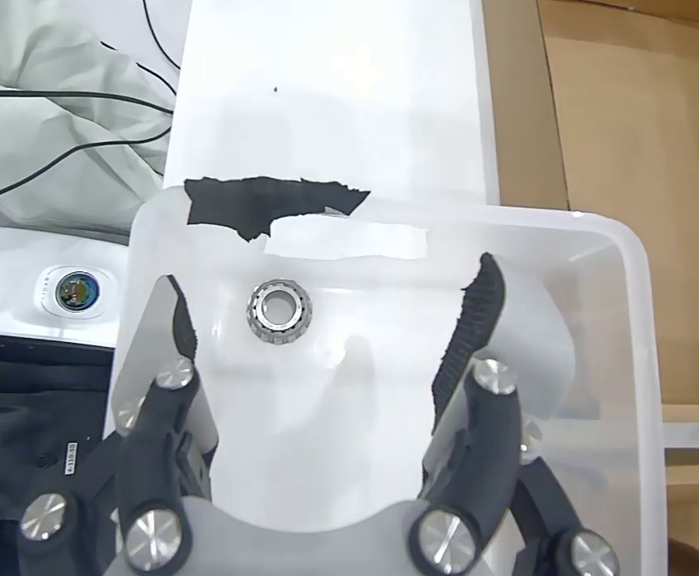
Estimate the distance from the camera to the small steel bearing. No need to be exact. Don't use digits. twenty-two centimetres
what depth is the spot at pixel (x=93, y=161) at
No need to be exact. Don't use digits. forty-four centimetres
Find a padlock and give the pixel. padlock not visible
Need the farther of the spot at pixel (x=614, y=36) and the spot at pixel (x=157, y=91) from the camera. the spot at pixel (x=157, y=91)
